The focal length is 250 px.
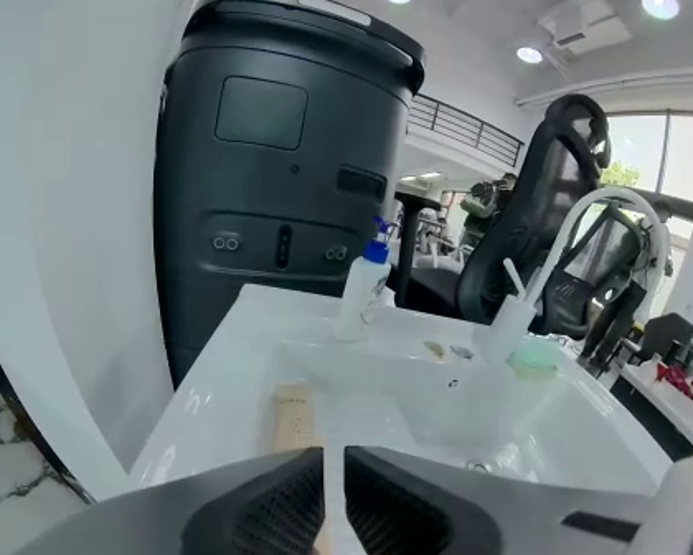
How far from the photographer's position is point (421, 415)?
1.170 ft

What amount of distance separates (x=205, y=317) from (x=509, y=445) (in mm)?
689

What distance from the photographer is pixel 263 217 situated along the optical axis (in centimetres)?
47.3

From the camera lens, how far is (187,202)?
41.8 centimetres

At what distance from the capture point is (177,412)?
150 mm

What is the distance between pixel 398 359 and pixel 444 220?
498.8 centimetres

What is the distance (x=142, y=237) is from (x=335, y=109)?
1.361 ft

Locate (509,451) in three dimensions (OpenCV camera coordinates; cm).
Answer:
(32.9, 32.4, 36.4)

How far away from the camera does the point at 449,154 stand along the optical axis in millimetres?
5089

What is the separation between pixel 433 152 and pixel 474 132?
3.664ft

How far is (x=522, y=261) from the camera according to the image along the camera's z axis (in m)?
0.688

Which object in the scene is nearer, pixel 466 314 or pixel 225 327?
pixel 225 327

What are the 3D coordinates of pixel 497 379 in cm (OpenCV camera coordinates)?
(26.7, 16.6, 37.3)

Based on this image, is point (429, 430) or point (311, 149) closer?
point (429, 430)

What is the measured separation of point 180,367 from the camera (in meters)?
0.495

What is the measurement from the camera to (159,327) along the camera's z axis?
0.413 metres

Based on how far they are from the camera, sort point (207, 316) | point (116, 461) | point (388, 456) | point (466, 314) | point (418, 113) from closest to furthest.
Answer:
point (388, 456), point (116, 461), point (207, 316), point (466, 314), point (418, 113)

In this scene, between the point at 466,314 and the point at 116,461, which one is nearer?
the point at 116,461

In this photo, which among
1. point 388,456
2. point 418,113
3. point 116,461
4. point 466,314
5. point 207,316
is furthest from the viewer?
point 418,113

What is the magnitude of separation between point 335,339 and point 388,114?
1.602 ft

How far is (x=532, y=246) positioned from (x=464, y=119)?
5.760 metres

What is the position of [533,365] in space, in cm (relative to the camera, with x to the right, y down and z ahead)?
(34.3, 14.5, 37.4)

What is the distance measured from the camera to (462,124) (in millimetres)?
4928
